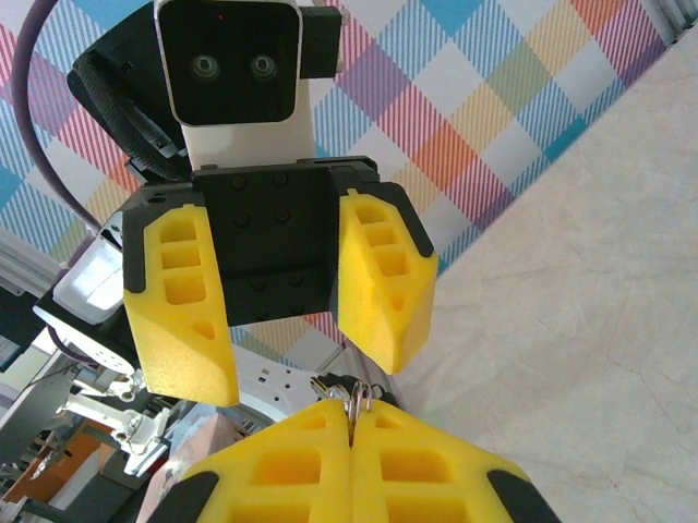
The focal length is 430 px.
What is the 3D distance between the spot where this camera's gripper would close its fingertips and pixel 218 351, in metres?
0.04

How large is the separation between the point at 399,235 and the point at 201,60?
0.284ft

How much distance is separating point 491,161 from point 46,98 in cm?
71.1

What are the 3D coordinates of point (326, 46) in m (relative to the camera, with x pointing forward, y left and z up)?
(0.145, 0.006, 0.074)

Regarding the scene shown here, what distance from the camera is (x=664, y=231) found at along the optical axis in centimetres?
46.1

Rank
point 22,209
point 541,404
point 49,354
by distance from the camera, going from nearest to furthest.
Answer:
1. point 541,404
2. point 22,209
3. point 49,354

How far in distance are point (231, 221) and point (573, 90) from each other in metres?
0.77

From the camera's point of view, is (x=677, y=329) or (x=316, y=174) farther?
(x=677, y=329)

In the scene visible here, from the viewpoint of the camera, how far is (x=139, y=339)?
0.11 m

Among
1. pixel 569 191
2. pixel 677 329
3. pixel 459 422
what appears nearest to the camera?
pixel 677 329

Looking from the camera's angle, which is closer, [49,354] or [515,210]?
[515,210]

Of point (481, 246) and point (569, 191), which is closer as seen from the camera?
point (569, 191)

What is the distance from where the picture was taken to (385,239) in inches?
5.76

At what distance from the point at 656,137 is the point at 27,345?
1080 mm

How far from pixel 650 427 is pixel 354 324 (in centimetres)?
34.7

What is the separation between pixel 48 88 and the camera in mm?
616

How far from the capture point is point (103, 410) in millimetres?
1188

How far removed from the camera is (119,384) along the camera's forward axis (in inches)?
46.67

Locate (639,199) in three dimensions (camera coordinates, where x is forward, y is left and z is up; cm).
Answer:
(51.3, -35.8, 7.6)

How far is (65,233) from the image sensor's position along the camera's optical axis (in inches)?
27.34

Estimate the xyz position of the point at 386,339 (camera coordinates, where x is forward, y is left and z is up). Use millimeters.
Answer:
(125, -12, -22)

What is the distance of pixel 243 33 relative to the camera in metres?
0.14

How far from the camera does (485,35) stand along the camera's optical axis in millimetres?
676

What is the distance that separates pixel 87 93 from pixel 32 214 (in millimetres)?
596

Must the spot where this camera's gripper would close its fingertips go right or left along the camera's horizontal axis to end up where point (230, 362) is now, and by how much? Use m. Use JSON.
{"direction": "left", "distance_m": 0.029}

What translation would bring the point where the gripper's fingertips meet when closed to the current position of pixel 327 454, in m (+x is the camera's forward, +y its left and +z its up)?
(-0.024, 0.004, 0.004)

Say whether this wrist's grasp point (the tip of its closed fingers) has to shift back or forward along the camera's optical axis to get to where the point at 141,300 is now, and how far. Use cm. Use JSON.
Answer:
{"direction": "forward", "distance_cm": 1.9}
